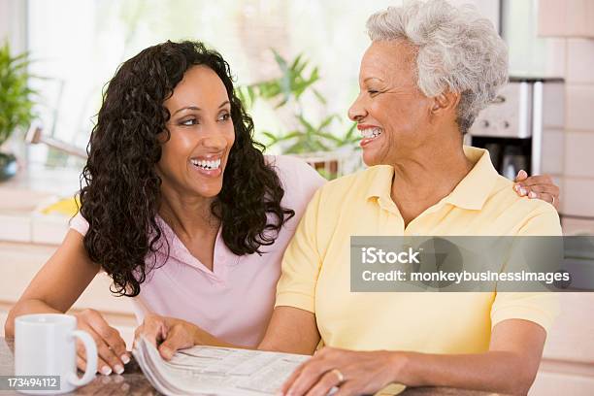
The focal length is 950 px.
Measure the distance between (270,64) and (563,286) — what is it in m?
1.58

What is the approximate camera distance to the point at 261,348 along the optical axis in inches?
67.9

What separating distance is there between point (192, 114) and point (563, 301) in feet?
3.60

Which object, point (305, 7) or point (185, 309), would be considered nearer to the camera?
point (185, 309)

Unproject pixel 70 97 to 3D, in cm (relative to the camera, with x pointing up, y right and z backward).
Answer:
(40, -91, -381)

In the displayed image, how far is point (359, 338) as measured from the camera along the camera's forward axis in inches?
69.1

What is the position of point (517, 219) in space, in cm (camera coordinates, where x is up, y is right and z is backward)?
(-4, 39, -168)

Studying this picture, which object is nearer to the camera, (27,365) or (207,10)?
(27,365)

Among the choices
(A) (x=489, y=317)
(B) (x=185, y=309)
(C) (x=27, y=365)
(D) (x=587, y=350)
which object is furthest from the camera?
(D) (x=587, y=350)

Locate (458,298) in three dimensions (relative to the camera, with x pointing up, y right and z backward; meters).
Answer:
(-0.18, 0.29, -1.68)

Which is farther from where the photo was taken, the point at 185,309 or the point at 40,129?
the point at 40,129

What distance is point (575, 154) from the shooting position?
298 centimetres

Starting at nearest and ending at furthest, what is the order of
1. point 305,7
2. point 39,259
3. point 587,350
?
1. point 587,350
2. point 39,259
3. point 305,7

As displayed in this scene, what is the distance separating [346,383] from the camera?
4.27ft

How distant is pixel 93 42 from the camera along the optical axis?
12.2ft

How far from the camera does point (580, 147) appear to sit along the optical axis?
297 centimetres

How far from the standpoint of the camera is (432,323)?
169 centimetres

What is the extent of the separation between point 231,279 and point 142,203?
26cm

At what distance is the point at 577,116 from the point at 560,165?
160mm

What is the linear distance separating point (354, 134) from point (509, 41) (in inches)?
25.1

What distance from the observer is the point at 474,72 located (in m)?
1.73

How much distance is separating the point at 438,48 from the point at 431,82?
0.06 m

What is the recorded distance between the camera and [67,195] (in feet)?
10.9
